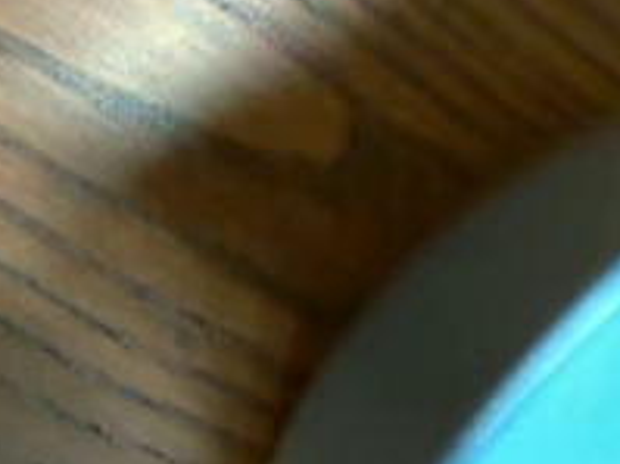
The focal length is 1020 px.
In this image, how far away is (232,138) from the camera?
0.431ft

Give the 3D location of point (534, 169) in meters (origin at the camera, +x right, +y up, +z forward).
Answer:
(0.032, 0.009, 0.145)

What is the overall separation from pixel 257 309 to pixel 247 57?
33 mm

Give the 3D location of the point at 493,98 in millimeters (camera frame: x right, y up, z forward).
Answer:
(25, 18, 141)

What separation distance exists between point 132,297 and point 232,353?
0.02 m

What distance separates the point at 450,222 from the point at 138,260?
4.4 cm

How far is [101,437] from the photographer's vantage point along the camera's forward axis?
0.444ft

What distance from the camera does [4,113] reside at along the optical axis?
123 mm

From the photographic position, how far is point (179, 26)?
126mm

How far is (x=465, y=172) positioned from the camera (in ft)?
0.47

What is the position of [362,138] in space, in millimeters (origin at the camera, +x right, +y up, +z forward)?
(7, 12, 137)

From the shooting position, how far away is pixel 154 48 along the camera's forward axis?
126 millimetres

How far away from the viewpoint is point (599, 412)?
0.15m

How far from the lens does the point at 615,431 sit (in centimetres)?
15.4

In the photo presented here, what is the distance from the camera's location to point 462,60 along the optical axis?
138 millimetres
